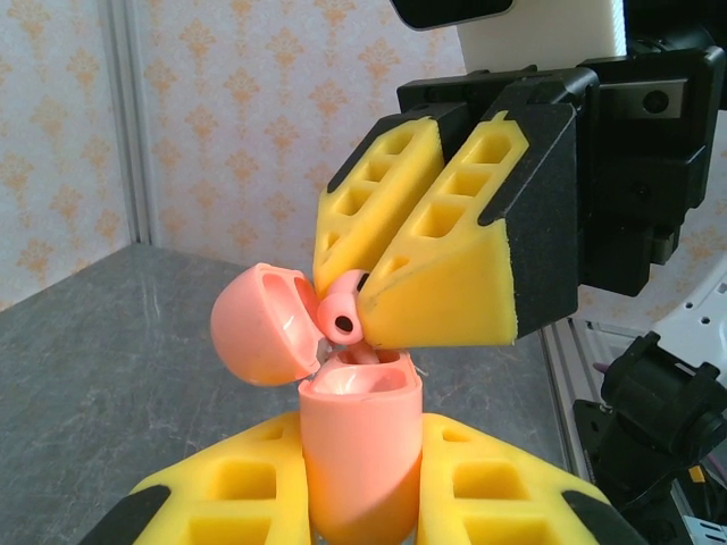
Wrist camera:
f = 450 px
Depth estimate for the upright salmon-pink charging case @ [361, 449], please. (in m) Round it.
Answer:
0.07 m
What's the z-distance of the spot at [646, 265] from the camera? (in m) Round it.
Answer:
0.13 m
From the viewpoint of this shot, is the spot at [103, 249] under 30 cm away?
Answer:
No
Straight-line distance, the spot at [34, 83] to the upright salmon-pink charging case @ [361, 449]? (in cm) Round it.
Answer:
73 cm
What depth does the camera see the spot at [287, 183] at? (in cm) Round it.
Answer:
74 cm
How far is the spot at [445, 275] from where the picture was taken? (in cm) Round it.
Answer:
10 cm
